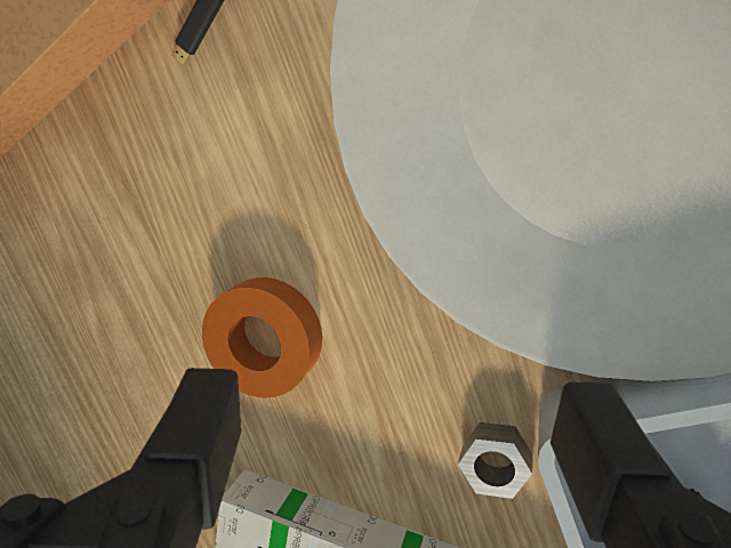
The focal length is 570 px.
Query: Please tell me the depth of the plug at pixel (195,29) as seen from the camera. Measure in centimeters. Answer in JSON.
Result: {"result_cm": 28.3}
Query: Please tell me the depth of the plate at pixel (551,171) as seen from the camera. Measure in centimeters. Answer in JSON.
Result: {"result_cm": 25.5}
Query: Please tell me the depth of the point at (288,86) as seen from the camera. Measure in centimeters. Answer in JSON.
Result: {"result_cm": 28.4}
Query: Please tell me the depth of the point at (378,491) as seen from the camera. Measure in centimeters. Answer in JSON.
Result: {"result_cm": 33.6}
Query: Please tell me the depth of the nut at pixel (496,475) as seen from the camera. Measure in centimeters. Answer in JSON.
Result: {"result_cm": 30.2}
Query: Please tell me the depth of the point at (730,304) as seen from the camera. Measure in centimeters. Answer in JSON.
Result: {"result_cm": 24.0}
